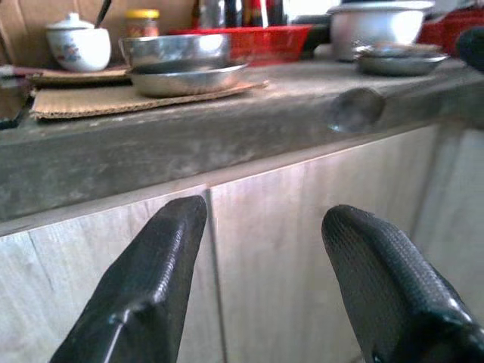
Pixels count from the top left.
### What is the distance between the camera and the shiny silver bowl at (182, 77)? (Unit: centimetres) Leave out the unit.
35.2

### real length of the shiny silver bowl at (182, 77)? (Unit: centimetres) Leave out the unit.
13.6

